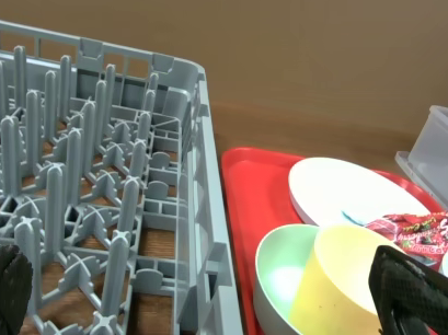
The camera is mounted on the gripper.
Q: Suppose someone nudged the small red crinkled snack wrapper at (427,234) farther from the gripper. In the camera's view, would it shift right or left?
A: right
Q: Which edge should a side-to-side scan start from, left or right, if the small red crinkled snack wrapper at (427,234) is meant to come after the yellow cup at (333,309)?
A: left
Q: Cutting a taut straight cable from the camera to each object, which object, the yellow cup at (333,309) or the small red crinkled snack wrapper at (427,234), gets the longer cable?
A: the small red crinkled snack wrapper
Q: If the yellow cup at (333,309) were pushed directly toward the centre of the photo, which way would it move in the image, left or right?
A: left
